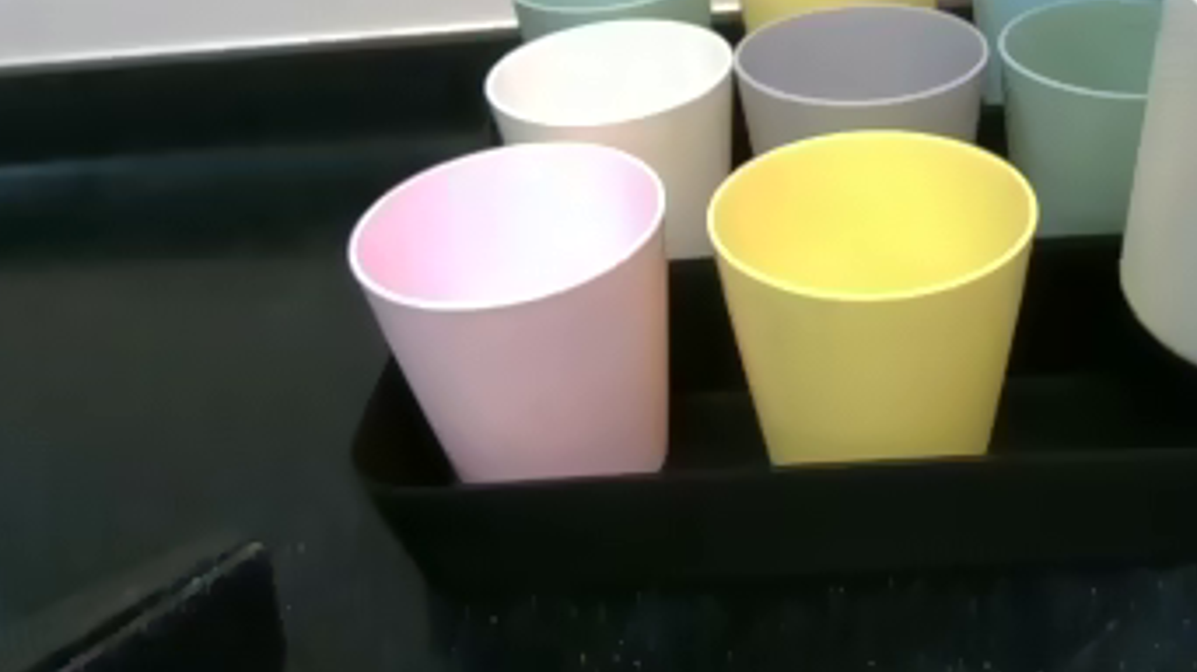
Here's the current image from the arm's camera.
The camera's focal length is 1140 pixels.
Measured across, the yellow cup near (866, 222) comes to 7 cm.
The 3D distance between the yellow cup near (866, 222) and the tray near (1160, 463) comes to 10 cm.
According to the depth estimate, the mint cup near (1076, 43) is 38 cm from the camera.
